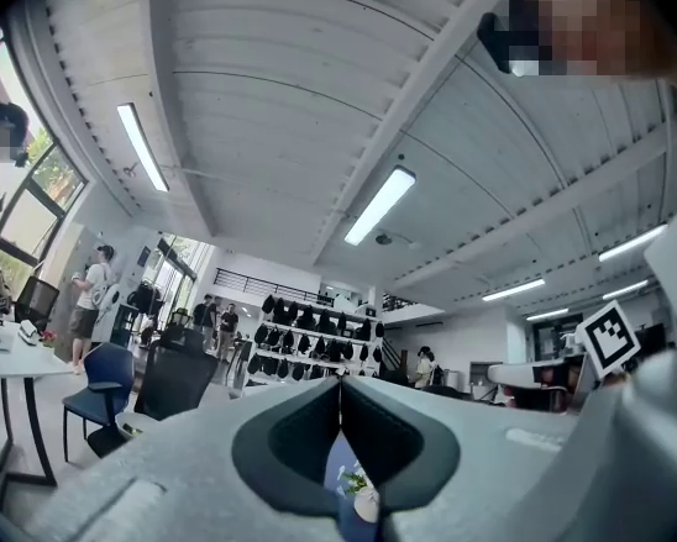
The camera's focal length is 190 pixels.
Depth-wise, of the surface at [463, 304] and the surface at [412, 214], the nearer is the surface at [412, 214].
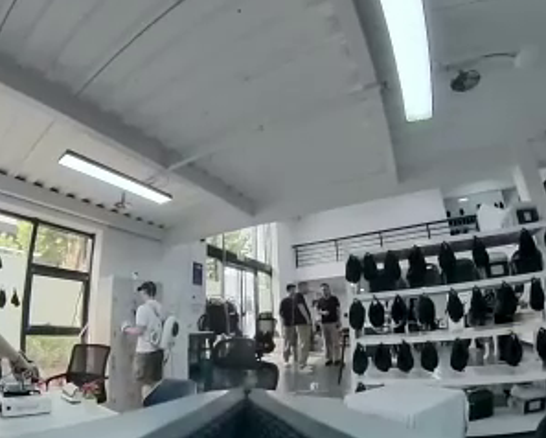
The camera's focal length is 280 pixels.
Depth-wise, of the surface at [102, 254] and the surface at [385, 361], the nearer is the surface at [385, 361].
